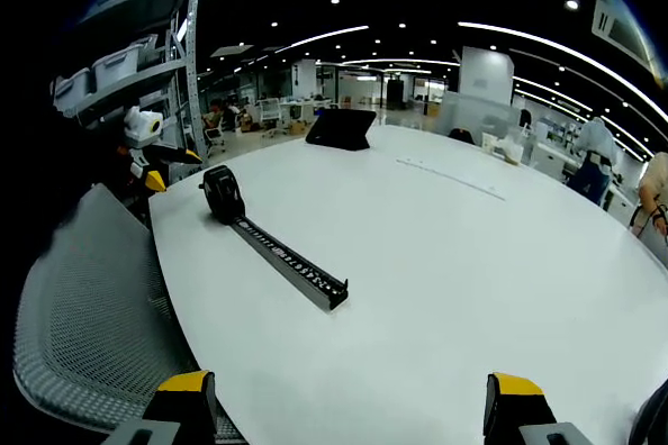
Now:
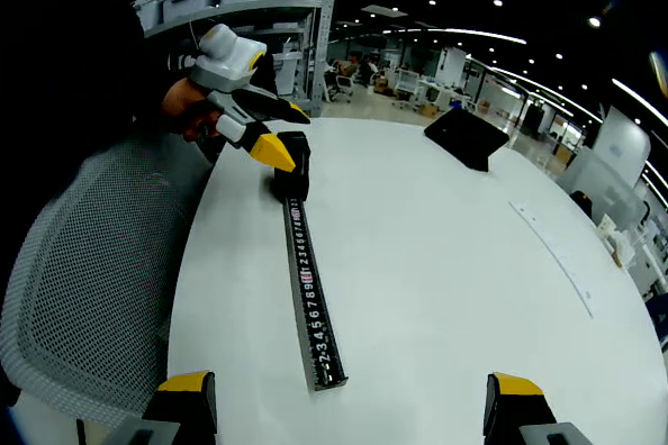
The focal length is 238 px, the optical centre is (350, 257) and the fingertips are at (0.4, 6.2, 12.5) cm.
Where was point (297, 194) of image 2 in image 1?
[238, 213]
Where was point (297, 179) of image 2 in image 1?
[233, 203]
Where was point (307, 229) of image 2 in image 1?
[262, 230]
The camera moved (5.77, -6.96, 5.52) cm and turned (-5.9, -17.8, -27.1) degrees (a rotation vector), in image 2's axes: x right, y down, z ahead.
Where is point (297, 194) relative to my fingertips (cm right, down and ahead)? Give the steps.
In image 1: (238, 213)
Lens distortion: too large to triangulate
Depth ≈ 30.3 cm
Right of the camera ≈ -7.0 cm
Down from the camera ≈ -8.3 cm
From the fingertips = (right, down, depth) − fingertips = (-7.0, -8.3, 30.3) − (0.4, 6.2, 12.5) = (-7.4, -14.5, 17.8) cm
Between the fingers? no
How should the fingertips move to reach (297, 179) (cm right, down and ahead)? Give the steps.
In image 1: (233, 203)
Lens distortion: too large to triangulate
Depth ≈ 29.2 cm
Right of the camera ≈ -6.9 cm
Down from the camera ≈ -10.2 cm
From the fingertips = (right, down, depth) − fingertips = (-6.9, -10.2, 29.2) − (0.4, 6.2, 12.5) = (-7.3, -16.4, 16.7) cm
Between the fingers? no
